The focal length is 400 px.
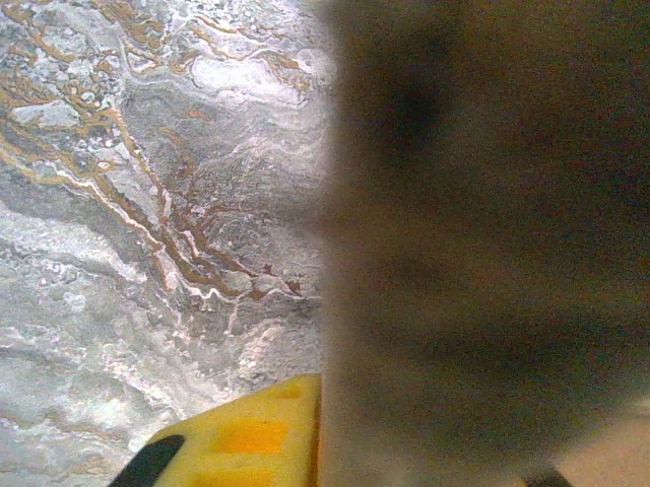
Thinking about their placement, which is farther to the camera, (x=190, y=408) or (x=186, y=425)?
(x=190, y=408)

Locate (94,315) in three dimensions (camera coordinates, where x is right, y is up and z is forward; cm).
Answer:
(-7.7, -2.3, 13.0)

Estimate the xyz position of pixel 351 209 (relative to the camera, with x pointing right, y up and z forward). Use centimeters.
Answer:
(0.9, 1.4, 15.8)

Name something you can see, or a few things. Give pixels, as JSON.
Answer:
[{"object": "paper box", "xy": [488, 244]}]

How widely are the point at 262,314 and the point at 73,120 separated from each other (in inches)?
3.57

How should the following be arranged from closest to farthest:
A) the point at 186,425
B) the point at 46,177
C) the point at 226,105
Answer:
the point at 186,425
the point at 46,177
the point at 226,105

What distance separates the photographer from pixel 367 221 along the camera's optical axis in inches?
6.22

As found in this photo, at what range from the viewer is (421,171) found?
0.525 feet

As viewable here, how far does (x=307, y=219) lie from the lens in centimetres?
15.9

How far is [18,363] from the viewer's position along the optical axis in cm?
12.2

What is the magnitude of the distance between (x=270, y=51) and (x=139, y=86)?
48 millimetres

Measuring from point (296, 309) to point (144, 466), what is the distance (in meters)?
0.11

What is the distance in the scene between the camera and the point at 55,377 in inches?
4.98

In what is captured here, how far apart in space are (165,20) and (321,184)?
0.254 ft

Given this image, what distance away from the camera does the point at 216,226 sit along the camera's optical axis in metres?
0.14

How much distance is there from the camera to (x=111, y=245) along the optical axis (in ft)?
0.43

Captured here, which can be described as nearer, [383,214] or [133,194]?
[133,194]

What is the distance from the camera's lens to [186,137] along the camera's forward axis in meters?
0.14
